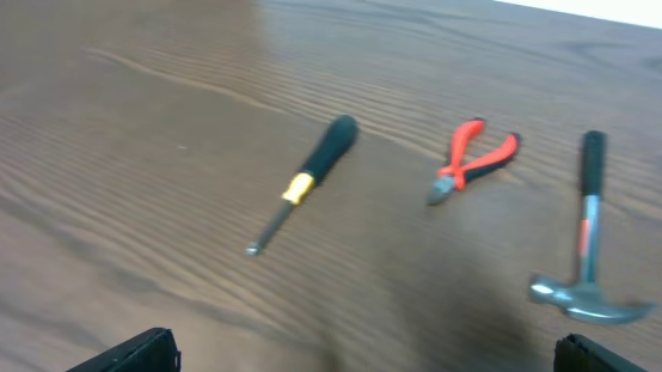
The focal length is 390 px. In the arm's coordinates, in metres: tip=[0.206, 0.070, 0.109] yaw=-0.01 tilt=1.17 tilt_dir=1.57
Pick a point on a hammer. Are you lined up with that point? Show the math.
Hammer: at (578, 298)
Where the gripper would land, going straight down: below the image
Error right in the image ~ 0.123 m
Error up in the image ~ 0.076 m
Image right, in the arm's axes = (cos(yaw), sin(yaw)) = (cos(-0.01), sin(-0.01)) = (1.000, -0.010)
Image up, in the arm's axes = (-sin(yaw), cos(yaw)) = (0.010, 1.000)
Move = error right * image right + error up * image up = 0.123 * (1.000, -0.010) + 0.076 * (0.010, 1.000) = (0.124, 0.075) m
Goal = tip + move = (0.206, 0.070) + (0.124, 0.075) = (0.330, 0.145) m
Length of the move = sqrt(0.124**2 + 0.075**2) = 0.145 m
Lined up (within 0.02 m)? 0.145 >= 0.02, so no
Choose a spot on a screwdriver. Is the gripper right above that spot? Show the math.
Screwdriver: at (337, 139)
Where the gripper would land, going straight down: below the image
Error right in the image ~ -0.026 m
Error up in the image ~ 0.217 m
Image right, in the arm's axes = (cos(yaw), sin(yaw)) = (cos(-0.01), sin(-0.01)) = (1.000, -0.010)
Image up, in the arm's axes = (-sin(yaw), cos(yaw)) = (0.010, 1.000)
Move = error right * image right + error up * image up = -0.026 * (1.000, -0.010) + 0.217 * (0.010, 1.000) = (-0.024, 0.217) m
Goal = tip + move = (0.206, 0.070) + (-0.024, 0.217) = (0.182, 0.287) m
Length of the move = sqrt((-0.024)**2 + 0.217**2) = 0.218 m
Lined up (within 0.02 m)? 0.218 >= 0.02, so no
